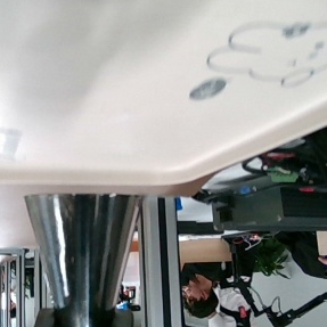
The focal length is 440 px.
For this image, is the camera closer to the spot at 294,209 or not, when compared with the shiny metal cone at pixel 82,251? Nope
checking depth order, the spot at 23,97 or the spot at 324,174 nearer the camera? Reply in plain English. In the depth comparison of the spot at 23,97 and the spot at 324,174, the closer one is the spot at 23,97.
Let me know whether the spot at 67,132 is farther from the camera than 14 centimetres. Yep
Identify the one closer to the camera: the spot at 91,313 or the spot at 19,178. Reply in plain English. Of the spot at 19,178 and the spot at 91,313, the one nearer the lens is the spot at 91,313.
the depth at the spot at 119,40? Report lengths in cm. Reply in plain English. Along the camera's viewing axis, the spot at 119,40 is 18.1 centimetres out.
